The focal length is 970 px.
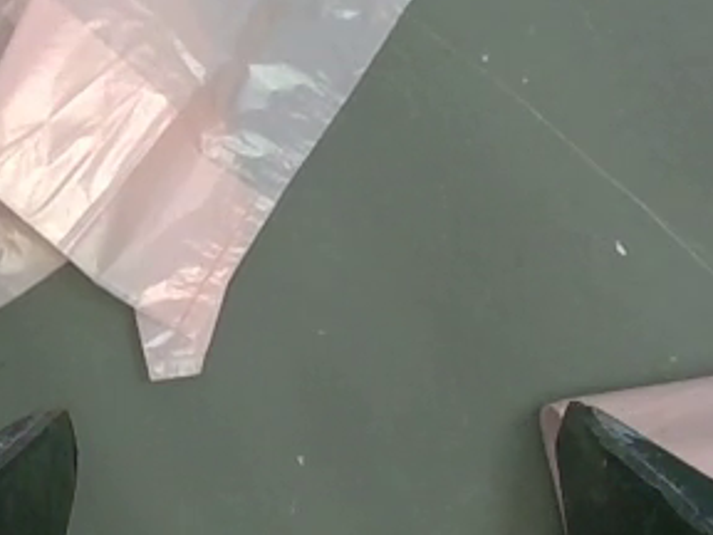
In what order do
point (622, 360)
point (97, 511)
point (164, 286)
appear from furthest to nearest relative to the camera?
point (622, 360), point (164, 286), point (97, 511)

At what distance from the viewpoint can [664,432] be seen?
396mm

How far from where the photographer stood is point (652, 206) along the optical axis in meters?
0.437

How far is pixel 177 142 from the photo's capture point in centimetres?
38.5

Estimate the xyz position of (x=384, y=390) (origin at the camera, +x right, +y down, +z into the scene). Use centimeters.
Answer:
(1.1, 4.8, 38.1)

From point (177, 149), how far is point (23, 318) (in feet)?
0.293

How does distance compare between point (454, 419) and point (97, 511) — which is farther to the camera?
point (454, 419)

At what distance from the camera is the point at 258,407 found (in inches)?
14.52

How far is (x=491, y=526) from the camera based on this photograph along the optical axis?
368 millimetres

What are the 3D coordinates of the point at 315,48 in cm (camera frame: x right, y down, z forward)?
(-1.9, -9.6, 43.0)

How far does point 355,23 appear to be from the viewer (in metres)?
0.442

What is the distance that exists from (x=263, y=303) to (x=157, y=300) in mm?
42

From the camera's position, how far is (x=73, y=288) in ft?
1.224

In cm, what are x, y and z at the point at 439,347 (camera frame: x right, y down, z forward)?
(3.3, 3.3, 39.2)

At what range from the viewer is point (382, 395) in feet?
1.246

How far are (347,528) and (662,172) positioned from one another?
8.54 inches

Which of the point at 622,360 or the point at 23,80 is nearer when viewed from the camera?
the point at 23,80

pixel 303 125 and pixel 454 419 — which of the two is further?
pixel 303 125

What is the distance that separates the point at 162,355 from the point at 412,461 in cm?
10.4

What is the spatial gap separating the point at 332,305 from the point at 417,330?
0.036m

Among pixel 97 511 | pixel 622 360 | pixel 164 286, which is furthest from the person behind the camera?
pixel 622 360

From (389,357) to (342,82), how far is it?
0.126 meters

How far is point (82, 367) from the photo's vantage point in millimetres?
362
